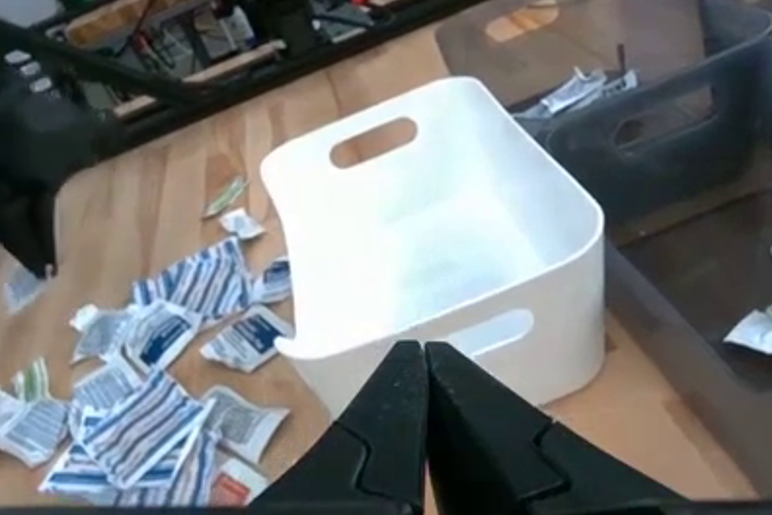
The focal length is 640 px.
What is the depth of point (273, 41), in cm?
72.7
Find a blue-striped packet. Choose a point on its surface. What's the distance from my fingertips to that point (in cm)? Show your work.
Where the fingertips would meet: at (435, 375), depth ≈ 10.9 cm
Blue-striped packet: at (147, 426), depth ≈ 34.1 cm
Forward = object depth - fingertip depth = 34.1 - 10.9 = 23.2 cm
Right of the fingertips ≈ -13.3 cm
Down from the fingertips ≈ 6.7 cm
Straight-line distance = sqrt(forward^2 + right^2 + down^2) = sqrt(23.2^2 + (-13.3)^2 + 6.7^2) = 27.6 cm
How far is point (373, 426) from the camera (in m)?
0.074
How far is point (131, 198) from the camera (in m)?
0.623
